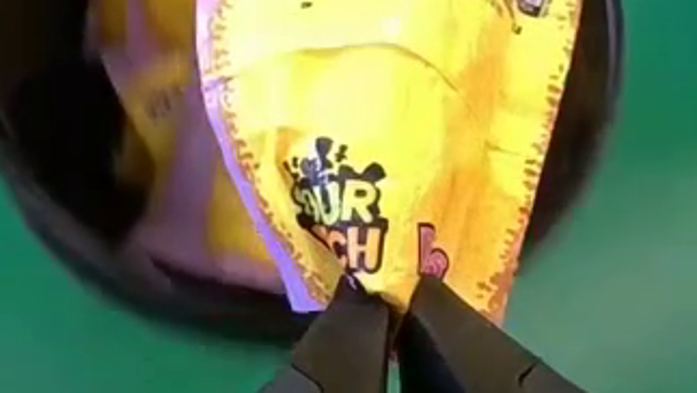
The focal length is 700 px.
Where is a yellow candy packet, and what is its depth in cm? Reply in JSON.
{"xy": [391, 16], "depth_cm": 10.6}
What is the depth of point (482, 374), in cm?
7.2
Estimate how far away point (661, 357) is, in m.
0.268
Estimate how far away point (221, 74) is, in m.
0.109
